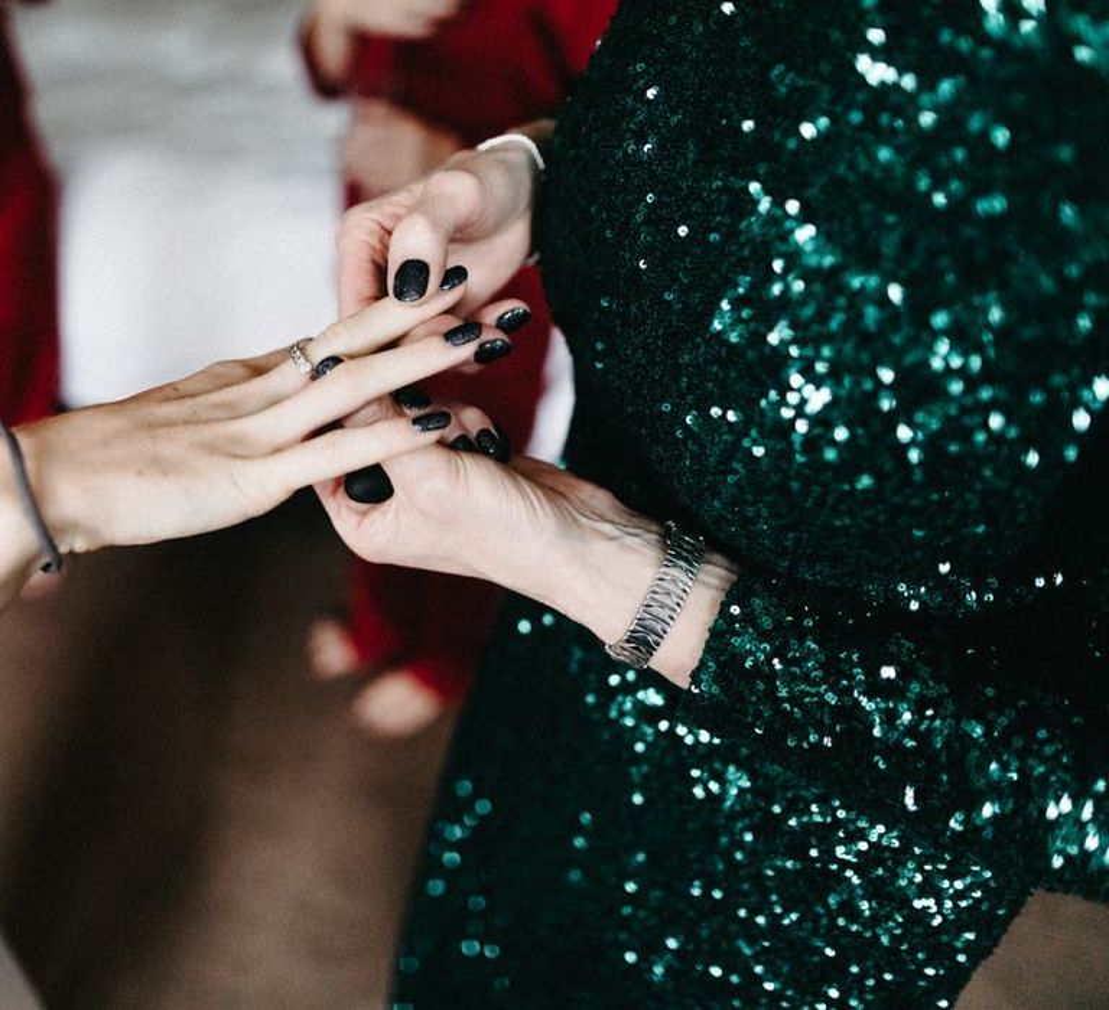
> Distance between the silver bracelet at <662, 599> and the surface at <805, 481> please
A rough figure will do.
approx 82 mm
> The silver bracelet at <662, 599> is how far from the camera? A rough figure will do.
592 mm or so.
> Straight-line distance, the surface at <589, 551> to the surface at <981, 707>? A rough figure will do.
I'd say 163 mm.
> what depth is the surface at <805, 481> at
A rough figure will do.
About 547 mm.
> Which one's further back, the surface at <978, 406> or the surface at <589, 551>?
The surface at <589, 551>, by depth.
